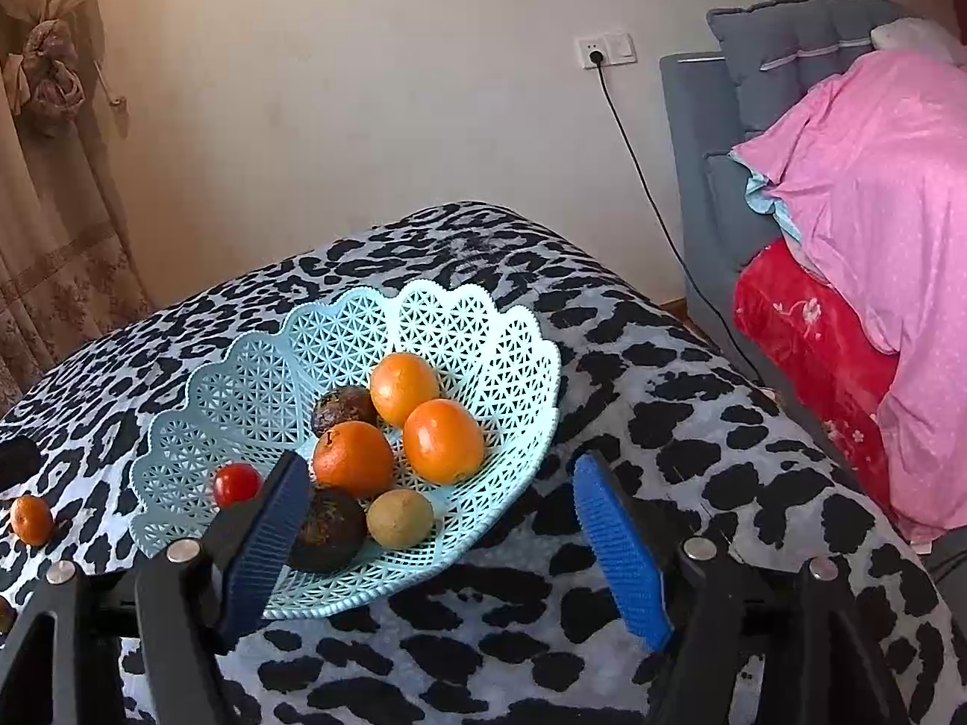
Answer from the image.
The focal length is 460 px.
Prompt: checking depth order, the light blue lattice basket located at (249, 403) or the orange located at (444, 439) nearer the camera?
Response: The orange

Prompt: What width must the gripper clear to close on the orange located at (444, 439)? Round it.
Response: Approximately 4 centimetres

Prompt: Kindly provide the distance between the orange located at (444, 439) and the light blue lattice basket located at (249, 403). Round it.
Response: Approximately 14 centimetres

